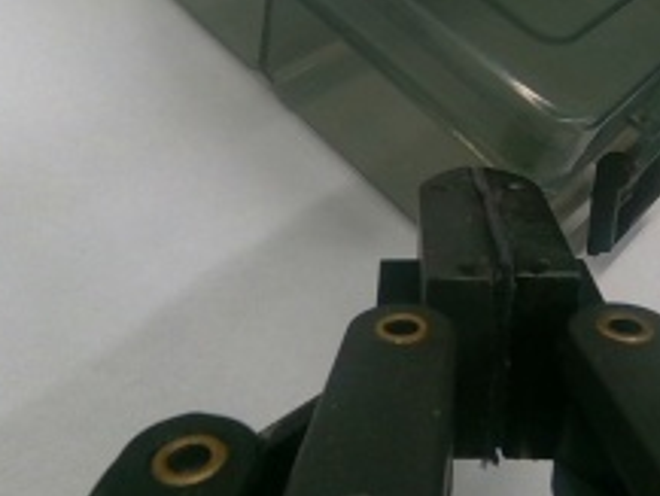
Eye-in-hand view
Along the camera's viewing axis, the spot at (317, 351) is 5 inches out.
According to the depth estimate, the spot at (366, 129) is 5 inches from the camera.
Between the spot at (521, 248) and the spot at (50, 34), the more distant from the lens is the spot at (50, 34).
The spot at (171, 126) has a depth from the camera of 6 inches.
